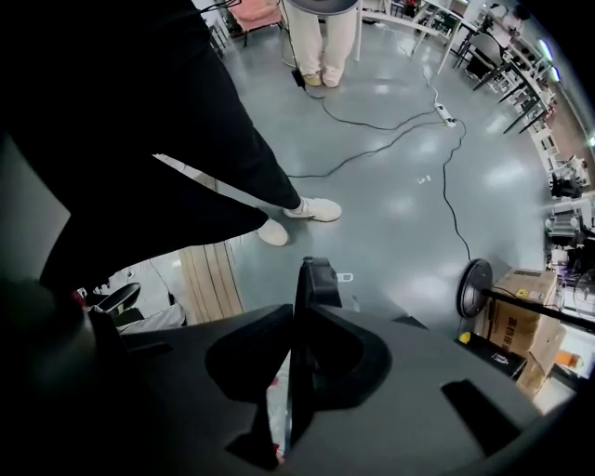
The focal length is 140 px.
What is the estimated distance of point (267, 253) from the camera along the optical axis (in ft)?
2.349

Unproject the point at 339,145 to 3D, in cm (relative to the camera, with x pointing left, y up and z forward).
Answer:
(-22.7, 51.2, 68.9)

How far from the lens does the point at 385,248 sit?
2.109 ft

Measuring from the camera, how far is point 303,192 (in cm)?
70.5

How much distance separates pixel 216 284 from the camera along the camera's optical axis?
0.821 metres

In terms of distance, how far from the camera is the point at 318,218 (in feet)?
2.112

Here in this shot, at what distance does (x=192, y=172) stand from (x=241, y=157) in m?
0.970

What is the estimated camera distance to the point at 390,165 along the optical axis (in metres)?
0.650

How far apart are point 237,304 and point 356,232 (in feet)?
2.674

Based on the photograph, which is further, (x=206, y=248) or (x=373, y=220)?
(x=206, y=248)

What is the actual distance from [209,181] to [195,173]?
0.204 meters

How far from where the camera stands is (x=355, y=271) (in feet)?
2.159

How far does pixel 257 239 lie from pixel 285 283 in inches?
10.73

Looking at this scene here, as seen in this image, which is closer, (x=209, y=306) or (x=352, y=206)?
(x=352, y=206)

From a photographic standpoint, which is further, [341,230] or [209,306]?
[209,306]

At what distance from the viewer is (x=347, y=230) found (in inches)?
26.37

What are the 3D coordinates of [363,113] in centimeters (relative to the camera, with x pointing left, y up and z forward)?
(-40.4, 78.0, 67.5)

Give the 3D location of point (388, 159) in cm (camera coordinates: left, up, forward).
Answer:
(-49.8, 43.5, 65.2)

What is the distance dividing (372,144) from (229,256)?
1.049 metres

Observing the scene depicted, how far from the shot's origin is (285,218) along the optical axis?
2.324 feet

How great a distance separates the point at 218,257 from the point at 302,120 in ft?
3.296
